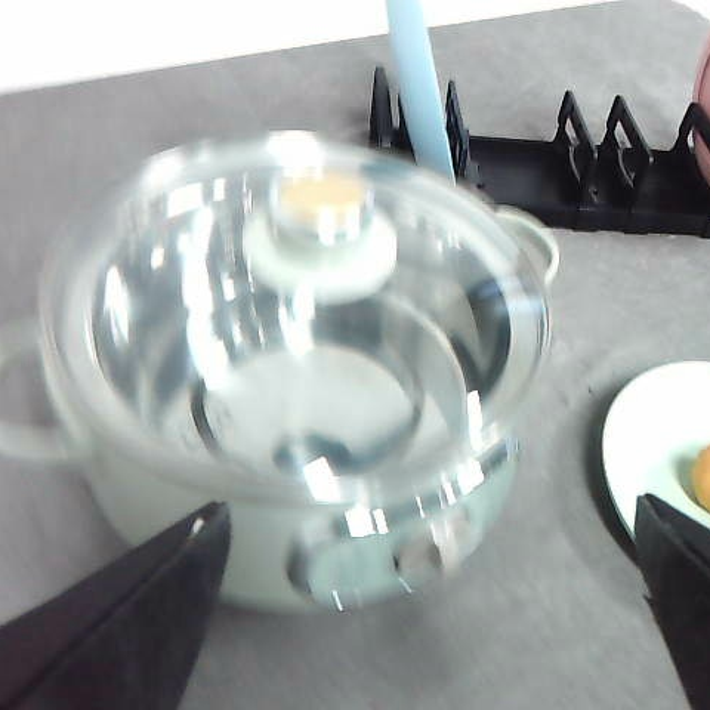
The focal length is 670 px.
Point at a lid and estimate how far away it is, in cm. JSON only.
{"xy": [296, 255], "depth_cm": 29.7}
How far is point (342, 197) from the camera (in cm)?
29.9
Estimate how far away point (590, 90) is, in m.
0.821
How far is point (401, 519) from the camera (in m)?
0.283
